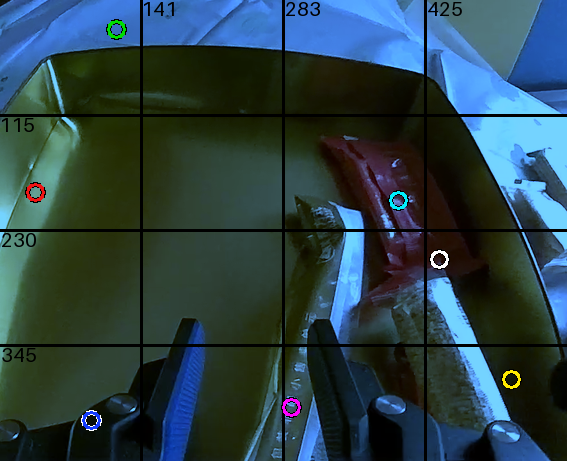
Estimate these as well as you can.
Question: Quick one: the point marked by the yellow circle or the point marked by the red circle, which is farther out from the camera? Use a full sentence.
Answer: Between the point marked by the red circle and the point marked by the yellow circle, the one lying at greater depth is the point marked by the red circle.

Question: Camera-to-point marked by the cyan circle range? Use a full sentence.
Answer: In camera coordinates, the point marked by the cyan circle has a depth of 21.9 cm.

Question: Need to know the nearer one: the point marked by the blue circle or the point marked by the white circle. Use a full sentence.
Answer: Comparing the point marked by the blue circle with the point marked by the white circle, the nearer to the camera is the point marked by the blue circle.

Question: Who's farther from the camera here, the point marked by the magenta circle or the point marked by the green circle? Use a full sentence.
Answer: Of the point marked by the magenta circle and the point marked by the green circle, the one farther from the camera is the point marked by the green circle.

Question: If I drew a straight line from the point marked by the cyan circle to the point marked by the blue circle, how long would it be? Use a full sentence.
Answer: Taking depth into account, the point marked by the cyan circle and the point marked by the blue circle are 19.3 cm apart.

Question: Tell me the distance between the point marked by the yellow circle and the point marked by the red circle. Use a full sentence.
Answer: The straight-line distance between the point marked by the yellow circle and the point marked by the red circle is 28.7 cm.

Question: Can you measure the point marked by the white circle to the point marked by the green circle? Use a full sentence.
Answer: The real-world distance between the point marked by the white circle and the point marked by the green circle is approximately 35.2 cm.

